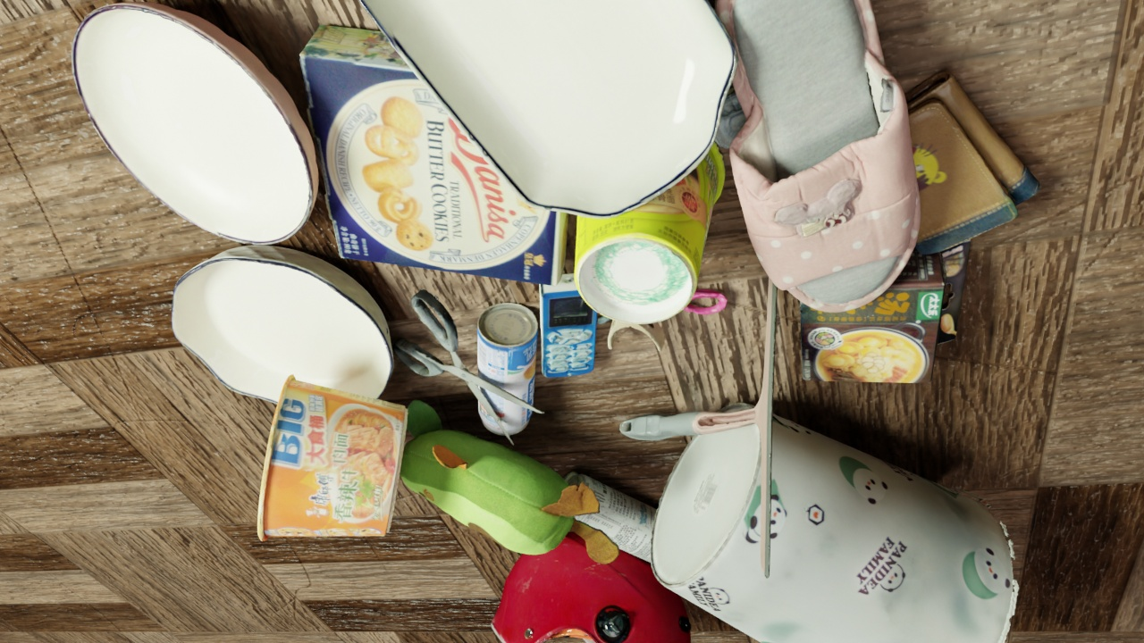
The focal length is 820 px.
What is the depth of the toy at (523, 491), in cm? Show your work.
Opposite edges: (406, 443), (619, 555)
Real span parallel to the image plane: about 23.5 cm
Apparent span = sqrt((619 - 406)^2 + (555 - 443)^2) = 241 px
Distance from the camera = focal length * real span / apparent span = 820 * 23.5 / 241 = 80.0 cm
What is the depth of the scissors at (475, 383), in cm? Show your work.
Opposite edges: (418, 291), (541, 413)
Real span parallel to the image plane: about 15.6 cm
Apparent span = sqrt((541 - 418)^2 + (413 - 291)^2) = 173 px
Distance from the camera = focal length * real span / apparent span = 820 * 15.6 / 173 = 73.9 cm
